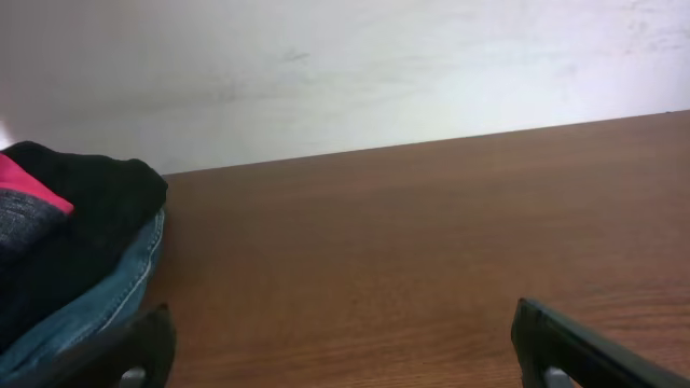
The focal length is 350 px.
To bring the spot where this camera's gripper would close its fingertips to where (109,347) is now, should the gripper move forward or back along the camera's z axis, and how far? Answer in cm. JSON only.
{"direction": "back", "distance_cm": 2.5}

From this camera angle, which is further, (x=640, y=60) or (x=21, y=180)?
(x=640, y=60)

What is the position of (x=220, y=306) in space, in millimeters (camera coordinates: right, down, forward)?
(-120, 107, 335)

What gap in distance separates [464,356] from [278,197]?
0.328 m

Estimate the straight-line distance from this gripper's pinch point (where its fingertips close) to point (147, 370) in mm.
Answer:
49

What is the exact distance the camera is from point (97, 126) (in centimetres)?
58.2

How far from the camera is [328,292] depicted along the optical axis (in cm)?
33.7

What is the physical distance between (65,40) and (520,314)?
683 millimetres

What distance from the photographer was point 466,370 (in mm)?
254

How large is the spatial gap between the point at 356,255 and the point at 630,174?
1.279ft

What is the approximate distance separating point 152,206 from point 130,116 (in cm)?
28.7

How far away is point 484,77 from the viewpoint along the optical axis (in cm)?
57.8

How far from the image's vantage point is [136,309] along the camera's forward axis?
332mm

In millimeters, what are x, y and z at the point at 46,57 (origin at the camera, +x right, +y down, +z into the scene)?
(-454, -209, 527)

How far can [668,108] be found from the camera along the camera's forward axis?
623 millimetres

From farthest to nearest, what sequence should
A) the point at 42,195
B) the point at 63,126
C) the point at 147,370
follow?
the point at 63,126 > the point at 42,195 > the point at 147,370

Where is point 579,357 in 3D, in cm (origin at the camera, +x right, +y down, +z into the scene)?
(4.7, 3.2, 6.9)

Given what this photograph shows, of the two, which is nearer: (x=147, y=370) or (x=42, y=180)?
(x=147, y=370)

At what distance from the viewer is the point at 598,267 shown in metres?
0.327

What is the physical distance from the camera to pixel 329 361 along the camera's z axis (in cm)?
27.3

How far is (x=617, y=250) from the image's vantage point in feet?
1.127

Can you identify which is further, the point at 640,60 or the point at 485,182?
the point at 640,60

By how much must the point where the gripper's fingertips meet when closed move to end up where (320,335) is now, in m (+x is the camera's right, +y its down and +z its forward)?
(-0.020, 0.085, 0.199)

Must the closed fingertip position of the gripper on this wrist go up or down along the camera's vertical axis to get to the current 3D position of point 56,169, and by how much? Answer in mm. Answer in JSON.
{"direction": "up", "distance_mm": 58}

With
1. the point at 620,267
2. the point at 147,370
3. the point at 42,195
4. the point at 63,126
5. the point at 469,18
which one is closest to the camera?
the point at 147,370

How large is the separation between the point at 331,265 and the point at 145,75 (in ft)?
1.436

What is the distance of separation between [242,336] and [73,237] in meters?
0.161
